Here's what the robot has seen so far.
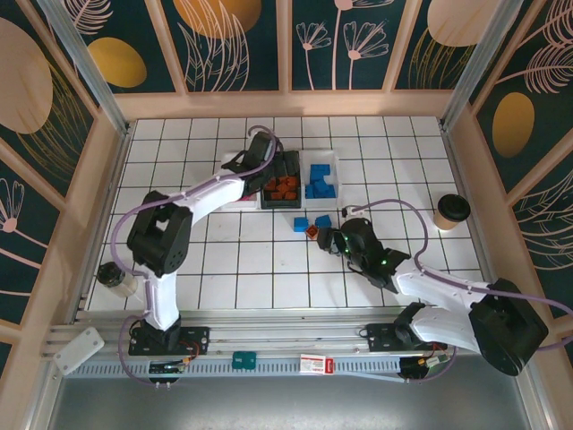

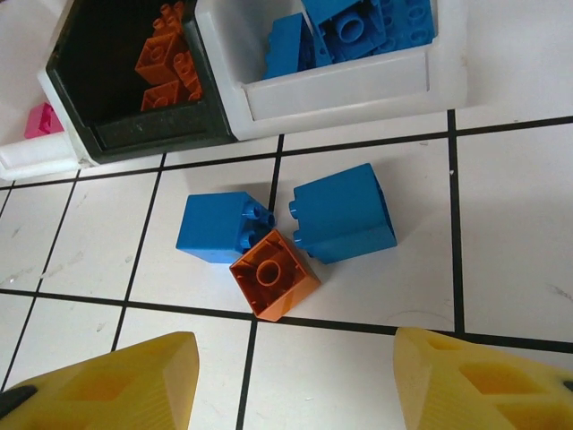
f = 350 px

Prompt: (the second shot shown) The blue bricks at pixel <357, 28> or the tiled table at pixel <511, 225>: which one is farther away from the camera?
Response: the blue bricks

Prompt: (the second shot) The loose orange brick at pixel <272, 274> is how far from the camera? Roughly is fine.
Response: 177 mm

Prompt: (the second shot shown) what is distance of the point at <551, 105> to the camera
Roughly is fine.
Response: 166 mm

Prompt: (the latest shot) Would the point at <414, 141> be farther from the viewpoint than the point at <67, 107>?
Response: no

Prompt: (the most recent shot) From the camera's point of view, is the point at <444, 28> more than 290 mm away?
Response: no

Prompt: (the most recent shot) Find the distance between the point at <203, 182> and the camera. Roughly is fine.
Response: 242 mm

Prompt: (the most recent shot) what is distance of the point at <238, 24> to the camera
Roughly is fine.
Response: 192 mm

